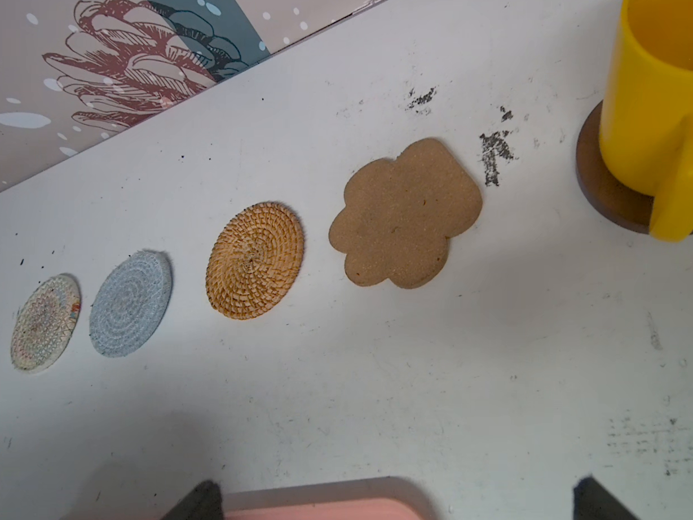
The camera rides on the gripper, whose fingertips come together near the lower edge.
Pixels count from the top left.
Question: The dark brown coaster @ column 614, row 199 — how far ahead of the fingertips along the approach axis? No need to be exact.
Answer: 18 centimetres

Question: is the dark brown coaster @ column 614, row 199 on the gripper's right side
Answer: yes

